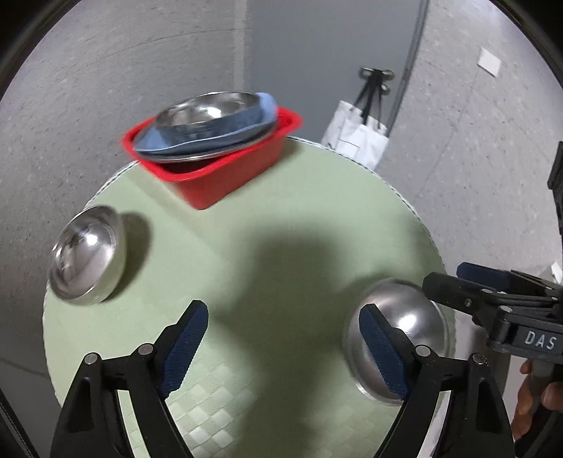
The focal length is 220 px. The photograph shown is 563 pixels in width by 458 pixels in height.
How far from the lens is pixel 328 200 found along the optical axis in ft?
1.021

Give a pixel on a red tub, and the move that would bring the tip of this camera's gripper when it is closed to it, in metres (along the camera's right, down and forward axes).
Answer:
[232, 173], offset (-0.067, -0.118, 0.139)

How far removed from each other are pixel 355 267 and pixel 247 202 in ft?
0.538

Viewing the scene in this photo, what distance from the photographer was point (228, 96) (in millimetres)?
283

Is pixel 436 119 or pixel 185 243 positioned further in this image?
pixel 436 119

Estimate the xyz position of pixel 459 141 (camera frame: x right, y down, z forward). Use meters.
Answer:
(0.667, -0.367, 0.580)

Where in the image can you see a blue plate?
[211, 136]

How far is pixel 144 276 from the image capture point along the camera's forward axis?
0.217 meters

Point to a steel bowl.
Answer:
[86, 255]

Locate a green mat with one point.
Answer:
(282, 226)

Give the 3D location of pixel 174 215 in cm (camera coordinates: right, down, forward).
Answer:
(-14.8, -3.1, 26.8)

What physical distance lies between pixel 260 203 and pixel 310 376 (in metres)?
0.220

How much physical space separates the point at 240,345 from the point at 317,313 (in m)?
0.086

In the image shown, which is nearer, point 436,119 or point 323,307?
point 323,307

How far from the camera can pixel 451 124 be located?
22.12 inches

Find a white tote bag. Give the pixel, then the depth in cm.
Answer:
[355,137], 89.9 cm

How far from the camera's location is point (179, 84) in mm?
654

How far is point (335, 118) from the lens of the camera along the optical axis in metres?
0.908

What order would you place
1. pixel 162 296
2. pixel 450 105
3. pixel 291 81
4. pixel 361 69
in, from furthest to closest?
1. pixel 291 81
2. pixel 361 69
3. pixel 450 105
4. pixel 162 296

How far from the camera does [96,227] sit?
213mm

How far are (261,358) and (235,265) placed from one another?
0.344 ft

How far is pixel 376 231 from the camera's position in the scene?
28.8cm
